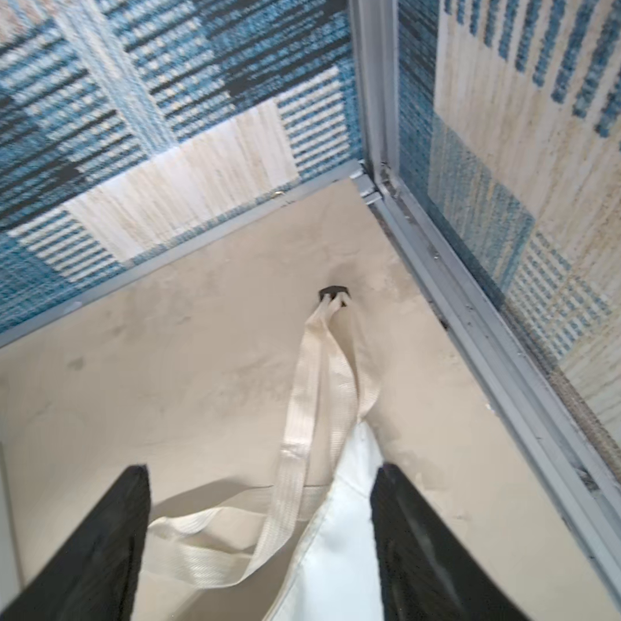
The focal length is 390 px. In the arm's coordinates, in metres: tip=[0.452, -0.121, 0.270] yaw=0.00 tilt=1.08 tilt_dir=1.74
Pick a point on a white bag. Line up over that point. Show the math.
White bag: pixel (331, 585)
Spot straight below the gripper: (361, 532)
Error right in the image ≈ -0.024 m
Error up in the image ≈ -0.030 m
Image right, in the arm's axes = (cos(yaw), sin(yaw)) = (cos(0.00), sin(0.00)) = (1.000, 0.000)
Image up, in the arm's axes = (-sin(yaw), cos(yaw)) = (0.000, 1.000)
Move = error right × image right + error up × image up = -0.024 × (1.000, 0.000) + (-0.030) × (0.000, 1.000) = (-0.024, -0.030) m
Target = tip + move = (0.452, -0.121) + (-0.024, -0.030) = (0.428, -0.151) m
Distance to move = √((-0.024)² + (-0.030)²) = 0.038 m
Lined up to begin with (within 0.02 m)? 0.038 ≥ 0.02, so no
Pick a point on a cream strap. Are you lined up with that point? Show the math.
Cream strap: pixel (184, 554)
Spot straight below the gripper: (361, 532)
Error right in the image ≈ -0.148 m
Error up in the image ≈ -0.014 m
Image right, in the arm's axes = (cos(yaw), sin(yaw)) = (cos(0.00), sin(0.00)) = (1.000, 0.000)
Image up, in the arm's axes = (-sin(yaw), cos(yaw)) = (0.000, 1.000)
Move = error right × image right + error up × image up = -0.148 × (1.000, 0.000) + (-0.014) × (0.000, 1.000) = (-0.148, -0.014) m
Target = tip + move = (0.452, -0.121) + (-0.148, -0.014) = (0.304, -0.135) m
Distance to move = √((-0.148)² + (-0.014)²) = 0.149 m
Lined up (within 0.02 m)? 0.149 ≥ 0.02, so no
